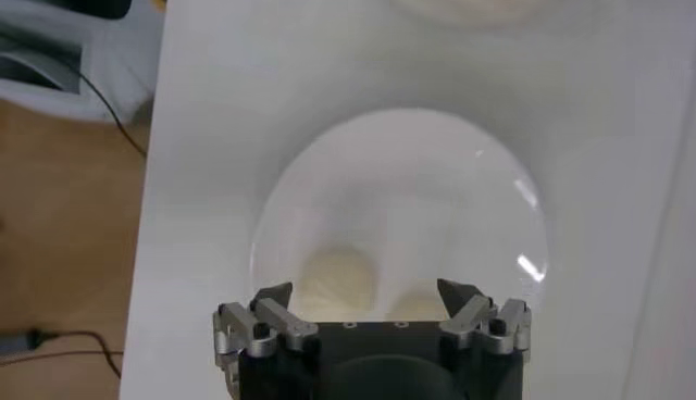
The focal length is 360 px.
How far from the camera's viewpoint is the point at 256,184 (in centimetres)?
35.0

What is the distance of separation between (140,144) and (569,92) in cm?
100.4

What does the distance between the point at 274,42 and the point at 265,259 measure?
0.207 m

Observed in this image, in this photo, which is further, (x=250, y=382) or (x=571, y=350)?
(x=571, y=350)

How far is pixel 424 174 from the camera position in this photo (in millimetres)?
370

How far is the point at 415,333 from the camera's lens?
160 millimetres

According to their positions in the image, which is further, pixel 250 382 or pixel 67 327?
pixel 67 327

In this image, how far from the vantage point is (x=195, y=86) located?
334 millimetres

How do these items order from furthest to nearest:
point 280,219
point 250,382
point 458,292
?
point 280,219
point 458,292
point 250,382

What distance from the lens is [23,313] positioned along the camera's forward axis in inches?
38.74

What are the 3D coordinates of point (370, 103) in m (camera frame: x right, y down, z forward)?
(0.020, -0.104, 0.362)

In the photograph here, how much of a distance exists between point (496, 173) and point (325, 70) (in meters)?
0.204

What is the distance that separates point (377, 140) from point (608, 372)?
1.343 feet

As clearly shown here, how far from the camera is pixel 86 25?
737 millimetres

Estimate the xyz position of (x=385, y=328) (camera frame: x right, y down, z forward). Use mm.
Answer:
(16, 56, 164)

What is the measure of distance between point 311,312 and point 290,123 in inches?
7.42

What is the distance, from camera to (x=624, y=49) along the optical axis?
402 millimetres

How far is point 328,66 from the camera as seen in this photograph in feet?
1.155

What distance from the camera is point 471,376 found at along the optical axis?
145 millimetres

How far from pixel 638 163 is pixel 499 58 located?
0.701ft

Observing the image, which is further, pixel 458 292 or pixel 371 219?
pixel 371 219

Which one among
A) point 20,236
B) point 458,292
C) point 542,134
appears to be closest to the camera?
point 458,292

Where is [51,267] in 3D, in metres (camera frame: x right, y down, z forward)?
(-0.831, 0.170, 0.985)
